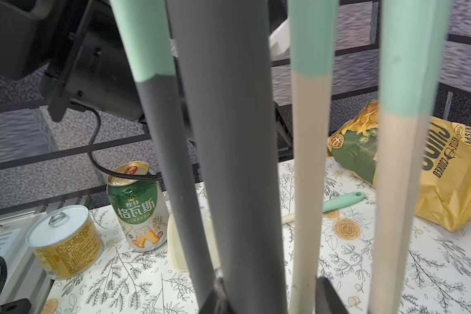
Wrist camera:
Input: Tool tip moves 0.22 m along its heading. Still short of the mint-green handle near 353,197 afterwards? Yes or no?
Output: yes
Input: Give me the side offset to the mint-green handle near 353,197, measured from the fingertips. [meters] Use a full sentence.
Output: The left/right displacement of the mint-green handle near 353,197 relative to the tool tip is 0.140 m to the right.
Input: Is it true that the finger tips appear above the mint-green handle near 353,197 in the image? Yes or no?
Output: No.
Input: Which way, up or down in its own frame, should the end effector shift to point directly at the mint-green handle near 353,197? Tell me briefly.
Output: The gripper should go down.
